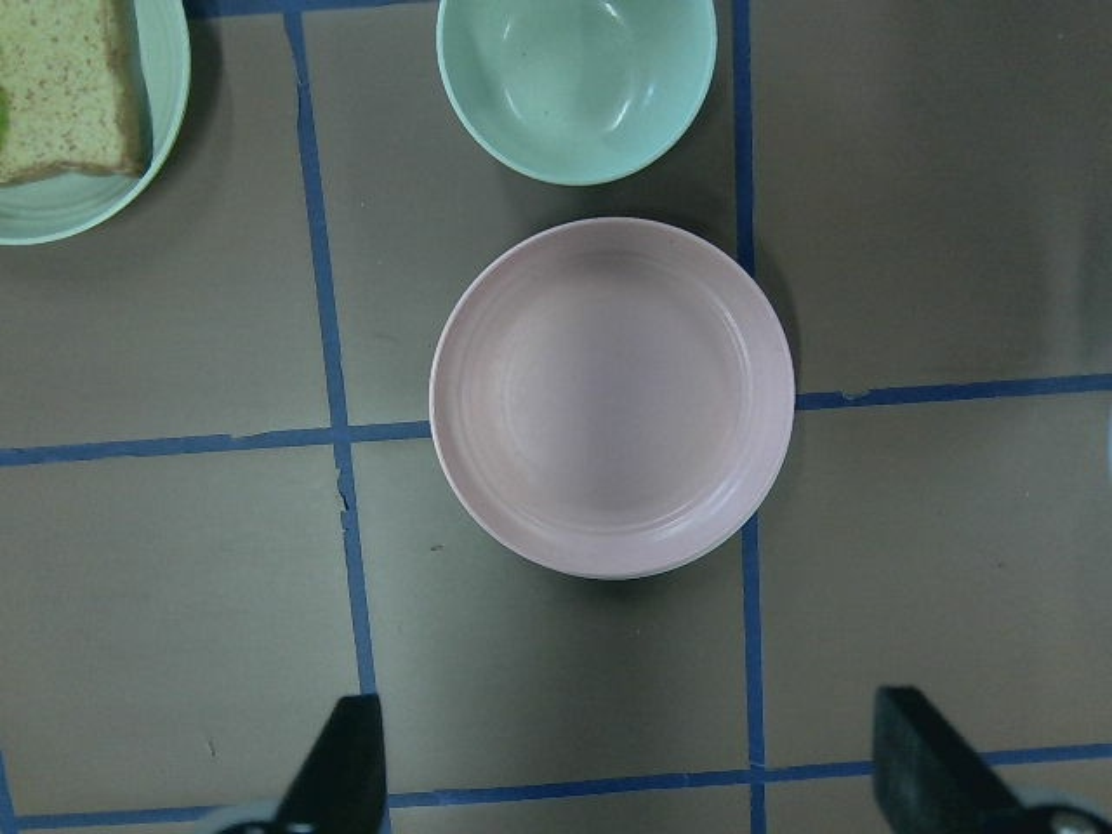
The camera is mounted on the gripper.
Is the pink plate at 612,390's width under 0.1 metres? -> Nope
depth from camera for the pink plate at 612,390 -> About 467 millimetres from the camera.
